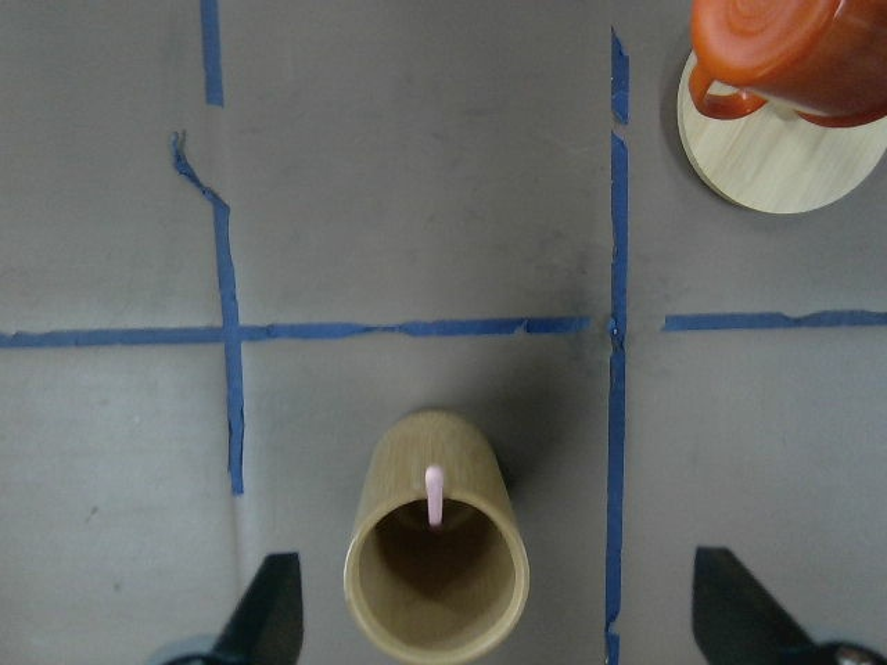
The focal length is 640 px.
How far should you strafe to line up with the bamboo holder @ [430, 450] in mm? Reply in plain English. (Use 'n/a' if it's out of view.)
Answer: Lining my fingers up with the bamboo holder @ [430, 450] takes a sideways move of 21 millimeters left.
